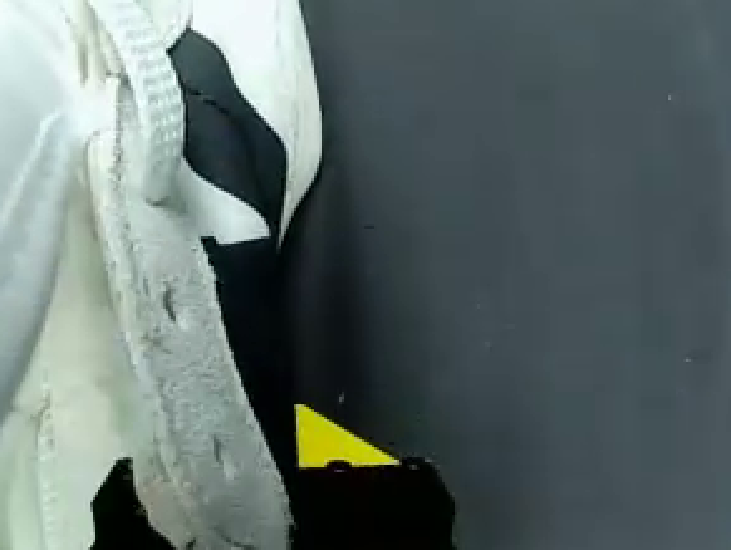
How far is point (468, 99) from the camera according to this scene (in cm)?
15.0

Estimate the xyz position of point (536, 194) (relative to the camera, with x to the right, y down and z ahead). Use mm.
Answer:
(52, -23, 153)

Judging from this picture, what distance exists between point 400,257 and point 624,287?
0.07 metres

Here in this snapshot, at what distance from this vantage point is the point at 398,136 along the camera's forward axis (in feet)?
0.49

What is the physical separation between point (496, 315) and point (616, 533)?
10.2 cm

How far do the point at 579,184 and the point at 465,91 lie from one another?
0.148 ft

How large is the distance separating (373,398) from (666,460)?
0.12m

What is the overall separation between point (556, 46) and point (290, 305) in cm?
11.5

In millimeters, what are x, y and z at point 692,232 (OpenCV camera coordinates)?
(113, -11, 158)

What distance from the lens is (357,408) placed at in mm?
154

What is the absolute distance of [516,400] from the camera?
0.516 feet

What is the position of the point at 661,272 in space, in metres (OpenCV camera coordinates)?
(0.100, 0.002, 0.158)

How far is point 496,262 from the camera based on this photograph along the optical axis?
0.15 m

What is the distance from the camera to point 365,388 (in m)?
0.15

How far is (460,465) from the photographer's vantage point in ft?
0.52

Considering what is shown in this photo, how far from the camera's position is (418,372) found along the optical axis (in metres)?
0.15

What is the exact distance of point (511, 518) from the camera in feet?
0.53

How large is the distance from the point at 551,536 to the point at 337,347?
0.10 meters
